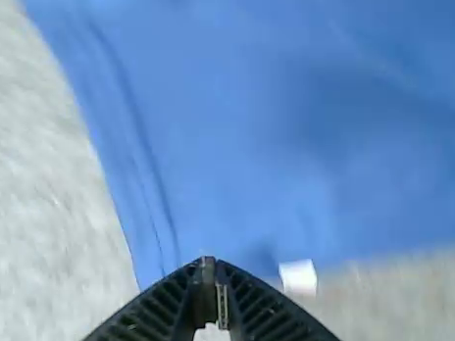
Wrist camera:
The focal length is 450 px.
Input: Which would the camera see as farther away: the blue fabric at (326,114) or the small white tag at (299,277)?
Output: The small white tag
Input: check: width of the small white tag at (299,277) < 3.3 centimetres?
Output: Yep
